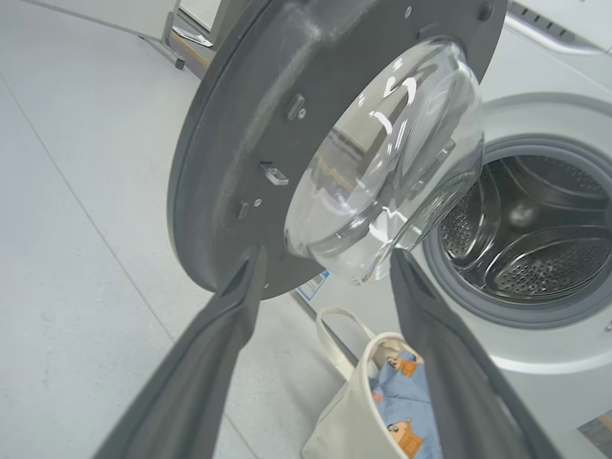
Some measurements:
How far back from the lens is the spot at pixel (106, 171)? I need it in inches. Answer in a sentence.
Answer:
The spot at pixel (106, 171) lies at roughly 37.1 inches from the camera.
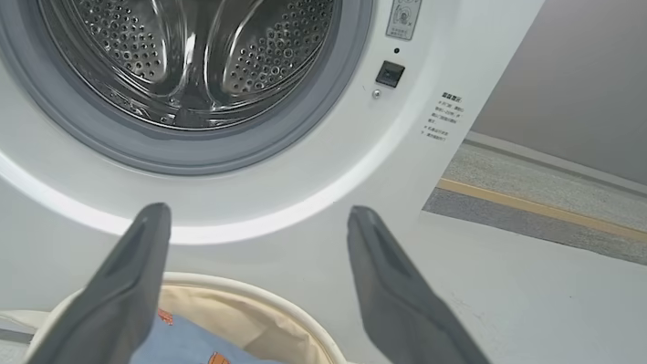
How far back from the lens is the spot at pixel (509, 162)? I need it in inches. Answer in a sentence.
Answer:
The spot at pixel (509, 162) lies at roughly 58.8 inches from the camera.
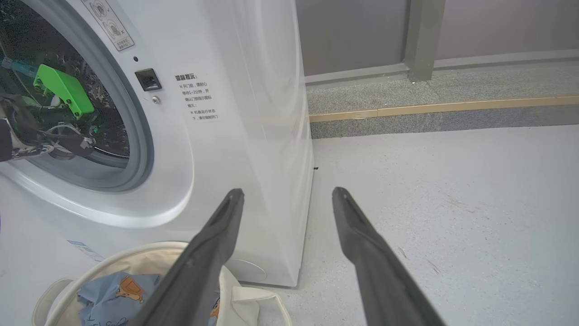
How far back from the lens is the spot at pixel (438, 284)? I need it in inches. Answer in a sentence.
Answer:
The spot at pixel (438, 284) lies at roughly 18.1 inches from the camera.
